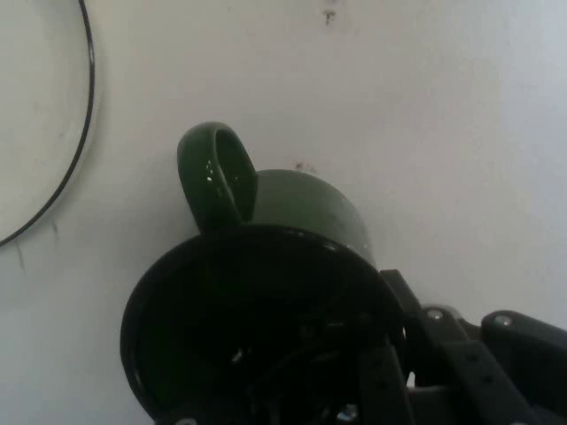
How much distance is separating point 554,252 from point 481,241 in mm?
32

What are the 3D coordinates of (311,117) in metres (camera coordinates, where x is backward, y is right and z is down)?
(-0.251, 0.013, -0.044)

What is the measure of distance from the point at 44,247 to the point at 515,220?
232 millimetres

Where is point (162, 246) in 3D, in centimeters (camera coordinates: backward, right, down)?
(-27.1, -6.2, 1.8)

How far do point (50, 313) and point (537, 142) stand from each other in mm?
255

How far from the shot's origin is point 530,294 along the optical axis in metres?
0.250

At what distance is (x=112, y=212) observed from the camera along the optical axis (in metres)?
0.273

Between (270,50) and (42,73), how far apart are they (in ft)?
0.364

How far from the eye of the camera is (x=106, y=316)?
0.282 meters

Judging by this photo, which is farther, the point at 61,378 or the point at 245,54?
the point at 61,378

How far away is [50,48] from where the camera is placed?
25.8cm

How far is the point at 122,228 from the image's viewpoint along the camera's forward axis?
27.3 centimetres

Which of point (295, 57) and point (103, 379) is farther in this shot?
point (103, 379)

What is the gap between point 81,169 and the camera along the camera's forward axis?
0.271 metres

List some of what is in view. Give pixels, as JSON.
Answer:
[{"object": "green mug", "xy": [266, 292]}]

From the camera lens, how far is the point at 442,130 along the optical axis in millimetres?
244

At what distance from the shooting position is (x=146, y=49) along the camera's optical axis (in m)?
0.258

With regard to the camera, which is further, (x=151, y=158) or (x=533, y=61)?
(x=151, y=158)
